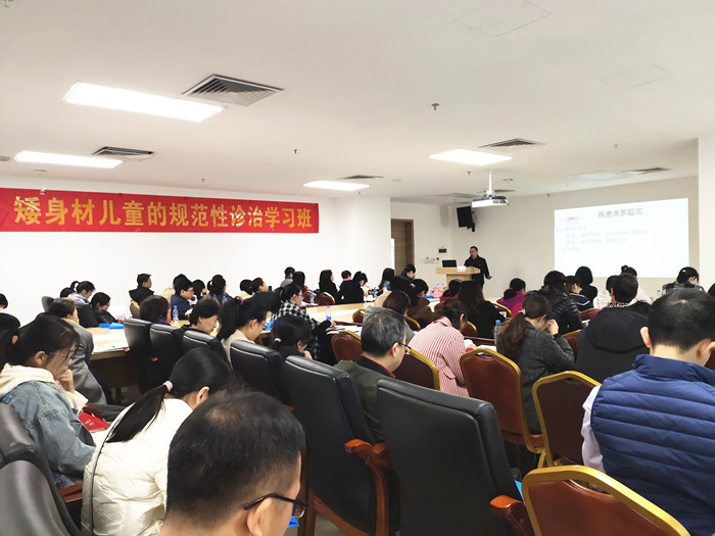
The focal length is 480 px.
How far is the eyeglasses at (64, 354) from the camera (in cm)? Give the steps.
Edge pixels: (55, 354), (75, 354)
Real size ≈ 8.7 cm
Size in the image = 75 - 55 = 20 px
Depth = focal length × real size / size in the image = 480 × 8.7 / 20 = 208.8 cm
